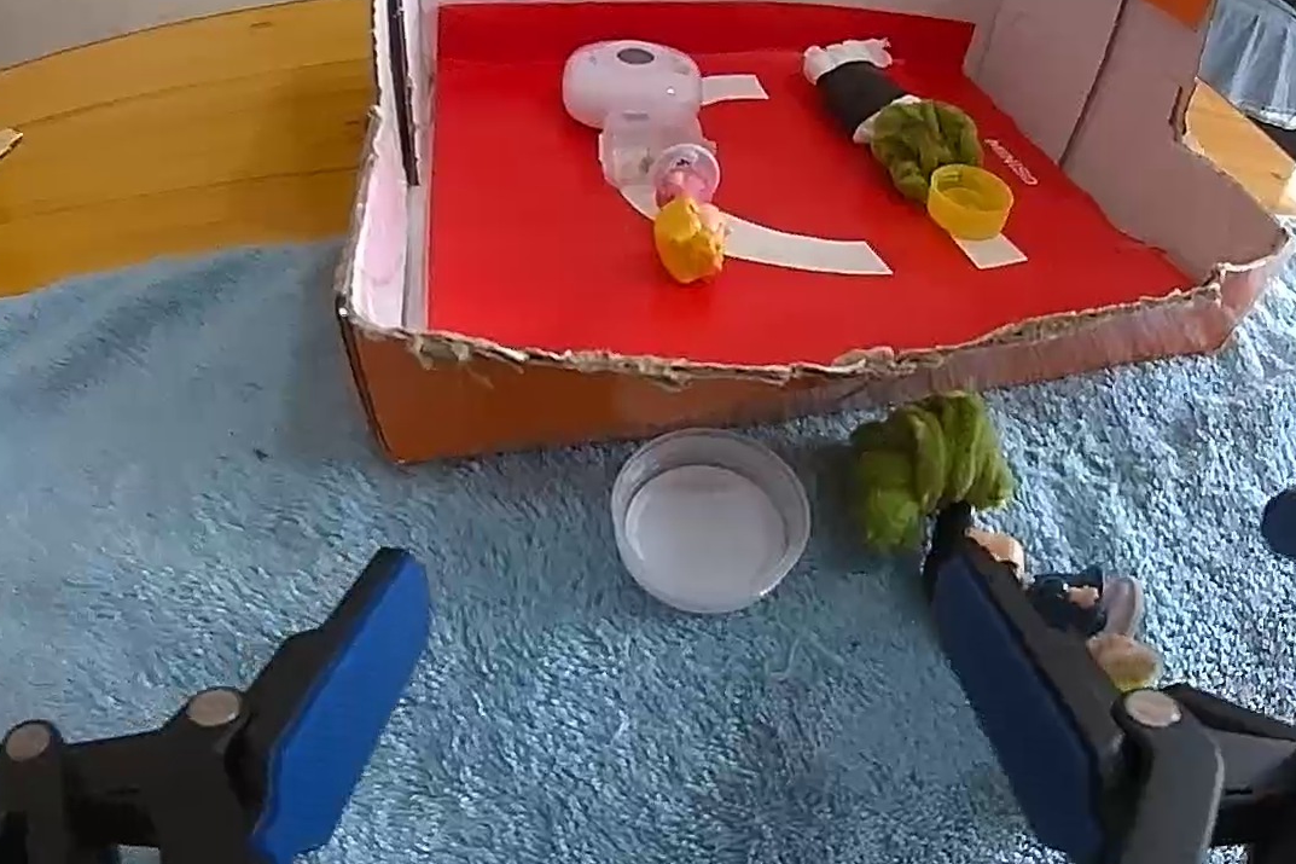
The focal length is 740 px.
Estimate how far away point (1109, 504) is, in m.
0.173
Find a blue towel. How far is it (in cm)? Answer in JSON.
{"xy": [635, 841], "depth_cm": 11.3}
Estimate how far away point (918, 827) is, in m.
0.118
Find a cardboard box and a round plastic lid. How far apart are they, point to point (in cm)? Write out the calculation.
Cardboard box: at (1086, 18), depth ~ 26.4 cm
Round plastic lid: at (710, 514), depth ~ 15.8 cm
Offset across the image ~ 24.8 cm
Depth offset = 26.4 - 15.8 = 10.6 cm
Total distance = sqrt(offset across the image**2 + depth offset**2) = sqrt(24.8**2 + 10.6**2) = 27.0 cm
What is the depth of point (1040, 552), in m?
0.163
